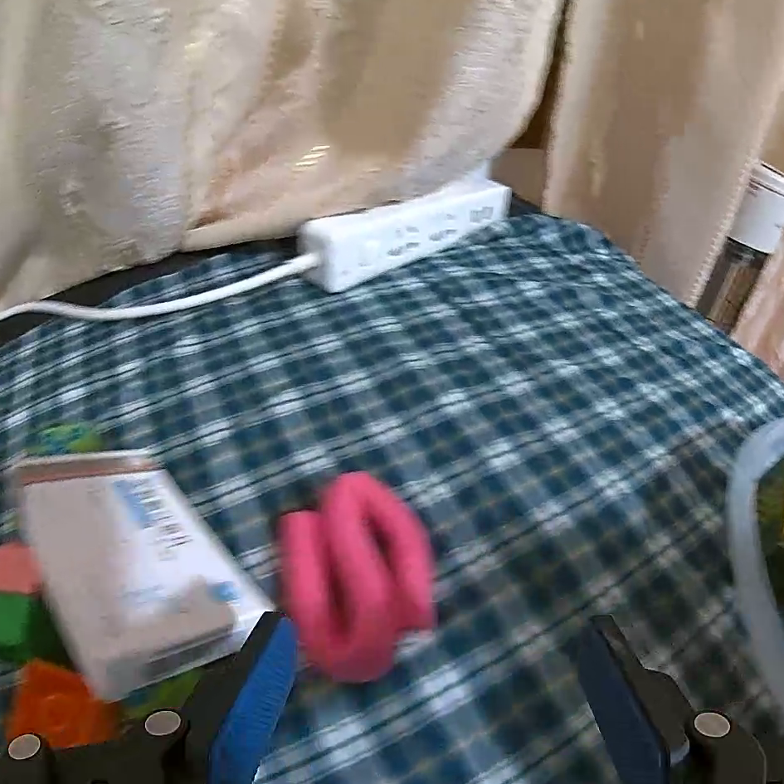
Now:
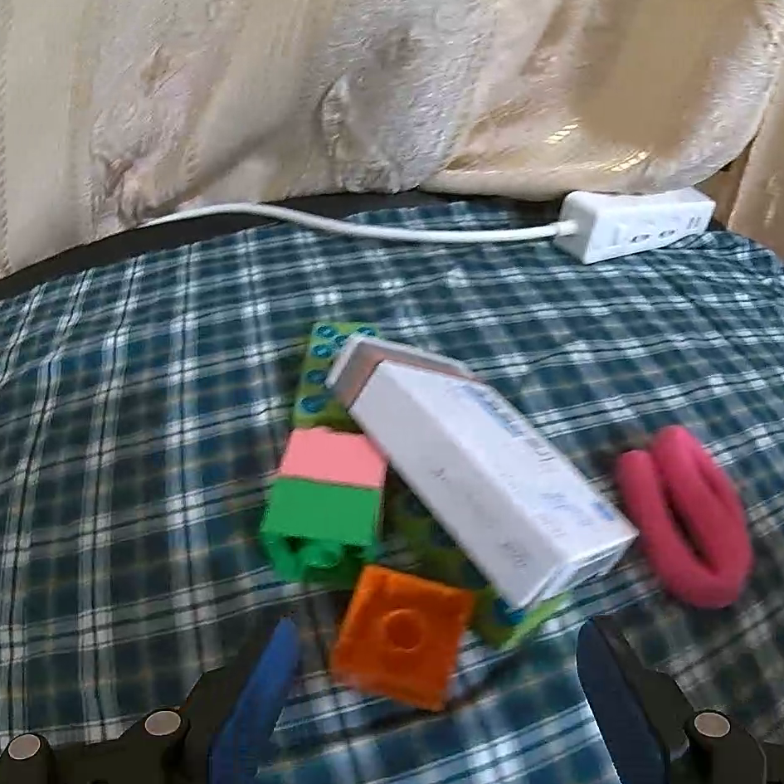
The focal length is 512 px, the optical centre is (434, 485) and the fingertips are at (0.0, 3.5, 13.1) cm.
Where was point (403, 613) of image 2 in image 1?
[54, 697]
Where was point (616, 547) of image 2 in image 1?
[217, 633]
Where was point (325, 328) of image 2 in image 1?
[46, 435]
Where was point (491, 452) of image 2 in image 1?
[94, 557]
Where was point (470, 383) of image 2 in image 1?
[133, 475]
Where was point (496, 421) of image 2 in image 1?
[132, 515]
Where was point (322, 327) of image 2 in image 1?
[46, 433]
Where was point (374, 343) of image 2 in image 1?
[34, 462]
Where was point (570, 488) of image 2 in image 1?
[184, 574]
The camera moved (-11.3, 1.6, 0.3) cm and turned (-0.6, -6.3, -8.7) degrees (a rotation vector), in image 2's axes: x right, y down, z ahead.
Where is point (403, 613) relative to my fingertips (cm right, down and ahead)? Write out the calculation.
Match in image 1: (54, 697)
Lens distortion: too large to triangulate
Depth ≈ 13.5 cm
Right of the camera = (x - centre x) · depth / focal length = (403 - 434) · 13.5 / 512 = -0.8 cm
Down from the camera = (y - centre y) · depth / focal length = (613 - 485) · 13.5 / 512 = 3.4 cm
Offset = (right, down, depth) - fingertips = (-0.8, 3.4, 13.5) - (0.0, 3.5, 13.1) = (-0.8, -0.1, 0.4) cm
Between the fingers? yes
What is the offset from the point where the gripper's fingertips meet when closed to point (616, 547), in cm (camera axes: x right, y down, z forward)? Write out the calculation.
Match in image 1: (217, 633)
Lens distortion: too large to triangulate
Depth ≈ 14.9 cm
Right of the camera ≈ 5.6 cm
Down from the camera ≈ 1.9 cm
Offset = (right, down, depth) - fingertips = (5.6, 1.9, 14.9) - (0.0, 3.5, 13.1) = (5.6, -1.6, 1.8) cm
Between the fingers? no
